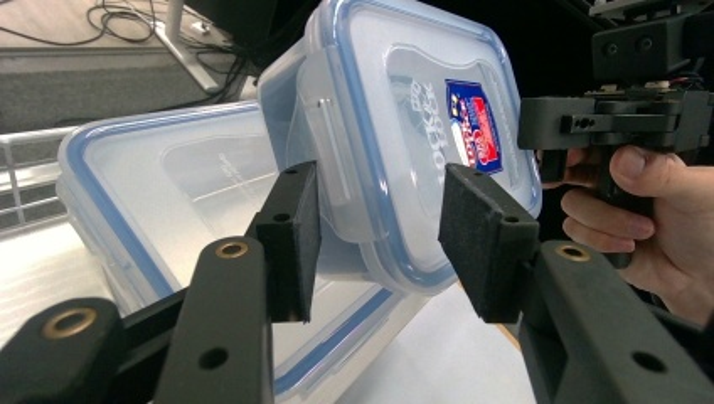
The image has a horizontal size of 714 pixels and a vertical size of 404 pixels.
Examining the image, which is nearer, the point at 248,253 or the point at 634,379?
the point at 634,379

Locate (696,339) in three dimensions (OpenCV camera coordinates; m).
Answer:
(0.055, 0.022, 0.059)

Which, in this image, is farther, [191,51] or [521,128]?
[191,51]

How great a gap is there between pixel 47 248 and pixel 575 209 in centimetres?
29.0

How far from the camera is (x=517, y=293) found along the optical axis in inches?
3.05

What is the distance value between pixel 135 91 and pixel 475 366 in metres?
1.537

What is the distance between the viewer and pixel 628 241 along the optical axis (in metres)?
0.217

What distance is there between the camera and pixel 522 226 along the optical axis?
0.073 meters

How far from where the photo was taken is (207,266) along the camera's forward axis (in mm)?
65

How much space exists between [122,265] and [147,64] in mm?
1763

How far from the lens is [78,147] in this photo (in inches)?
5.18

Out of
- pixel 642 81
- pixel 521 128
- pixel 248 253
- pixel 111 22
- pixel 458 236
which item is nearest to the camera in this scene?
pixel 248 253

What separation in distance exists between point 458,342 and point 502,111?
1.364 ft

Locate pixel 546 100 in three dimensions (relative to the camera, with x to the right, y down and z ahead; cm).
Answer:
(8.4, -4.5, 16.1)

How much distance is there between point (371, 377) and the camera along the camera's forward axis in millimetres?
415

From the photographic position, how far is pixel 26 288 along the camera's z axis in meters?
0.152

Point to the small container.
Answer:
[404, 108]

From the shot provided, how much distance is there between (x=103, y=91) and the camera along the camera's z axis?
4.446 feet
